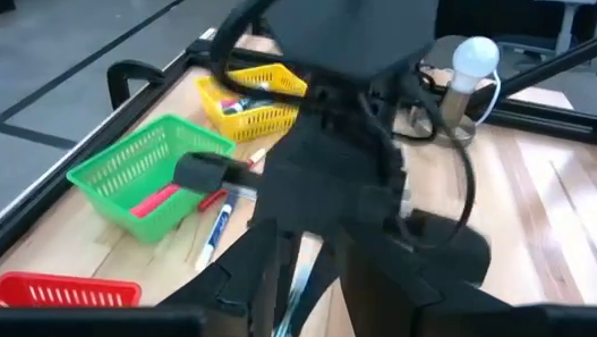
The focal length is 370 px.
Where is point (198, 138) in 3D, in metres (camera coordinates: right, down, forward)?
(-0.125, -0.037, 0.453)

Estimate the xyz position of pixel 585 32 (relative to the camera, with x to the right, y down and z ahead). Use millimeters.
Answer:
(1395, -664, 1864)

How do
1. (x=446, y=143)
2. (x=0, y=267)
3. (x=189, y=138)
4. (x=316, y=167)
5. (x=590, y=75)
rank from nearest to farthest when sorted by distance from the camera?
(x=316, y=167) → (x=0, y=267) → (x=189, y=138) → (x=446, y=143) → (x=590, y=75)

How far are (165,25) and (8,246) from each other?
10.030ft

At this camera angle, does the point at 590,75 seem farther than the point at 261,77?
Yes

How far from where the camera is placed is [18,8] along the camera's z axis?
9.821ft

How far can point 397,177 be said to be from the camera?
0.161 m

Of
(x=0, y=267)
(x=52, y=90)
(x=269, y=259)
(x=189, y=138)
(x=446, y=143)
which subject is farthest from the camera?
(x=52, y=90)

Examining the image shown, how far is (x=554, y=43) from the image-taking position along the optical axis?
1.949 m

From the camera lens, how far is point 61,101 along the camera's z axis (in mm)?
2043

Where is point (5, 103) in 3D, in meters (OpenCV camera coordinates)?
(-1.665, -0.367, 1.965)

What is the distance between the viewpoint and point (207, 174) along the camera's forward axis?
0.718ft

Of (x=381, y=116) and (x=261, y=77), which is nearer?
(x=381, y=116)

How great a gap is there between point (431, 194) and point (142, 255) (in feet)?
1.182

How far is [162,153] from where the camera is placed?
1.544 feet

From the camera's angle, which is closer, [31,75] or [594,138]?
[594,138]

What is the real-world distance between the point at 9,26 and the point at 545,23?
360.9cm

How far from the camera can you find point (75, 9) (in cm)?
306.8

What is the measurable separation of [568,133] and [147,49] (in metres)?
2.668

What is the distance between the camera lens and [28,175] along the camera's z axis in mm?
1587

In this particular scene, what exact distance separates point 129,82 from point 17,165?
1442 mm

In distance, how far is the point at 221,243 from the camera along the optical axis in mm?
391

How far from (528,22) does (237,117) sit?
1998 mm
